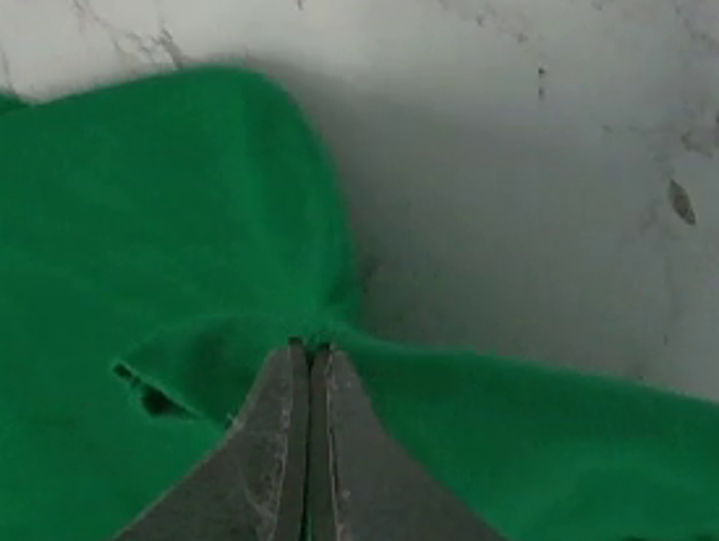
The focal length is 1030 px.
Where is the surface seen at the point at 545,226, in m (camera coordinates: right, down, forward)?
(0.058, -0.014, 0.323)

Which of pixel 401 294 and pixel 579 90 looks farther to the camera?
pixel 401 294

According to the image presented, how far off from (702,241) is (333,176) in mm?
117

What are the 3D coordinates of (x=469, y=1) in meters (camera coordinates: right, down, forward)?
(0.034, -0.084, 0.317)

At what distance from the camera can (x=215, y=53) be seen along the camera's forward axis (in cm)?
35.3

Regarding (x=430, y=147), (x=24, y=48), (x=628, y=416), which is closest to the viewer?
(x=628, y=416)

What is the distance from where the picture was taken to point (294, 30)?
0.341 m

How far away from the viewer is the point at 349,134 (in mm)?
341

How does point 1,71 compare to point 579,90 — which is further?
point 1,71

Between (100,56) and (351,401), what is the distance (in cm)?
28.3

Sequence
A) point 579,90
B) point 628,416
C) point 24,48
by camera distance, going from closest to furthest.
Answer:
point 628,416, point 579,90, point 24,48

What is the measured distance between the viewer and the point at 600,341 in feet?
1.063

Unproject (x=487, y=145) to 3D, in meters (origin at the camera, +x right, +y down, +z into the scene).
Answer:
(0.040, -0.040, 0.324)

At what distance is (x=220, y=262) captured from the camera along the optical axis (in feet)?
1.169

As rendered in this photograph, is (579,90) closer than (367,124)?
Yes

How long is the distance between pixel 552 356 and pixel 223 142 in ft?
0.430

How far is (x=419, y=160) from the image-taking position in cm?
33.4

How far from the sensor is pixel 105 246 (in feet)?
1.235

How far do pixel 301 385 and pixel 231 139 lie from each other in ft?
0.751

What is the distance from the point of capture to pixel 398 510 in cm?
8.9

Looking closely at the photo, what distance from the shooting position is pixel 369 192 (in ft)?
1.124

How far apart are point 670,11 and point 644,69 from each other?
0.058ft

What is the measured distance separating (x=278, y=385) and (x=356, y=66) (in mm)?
223
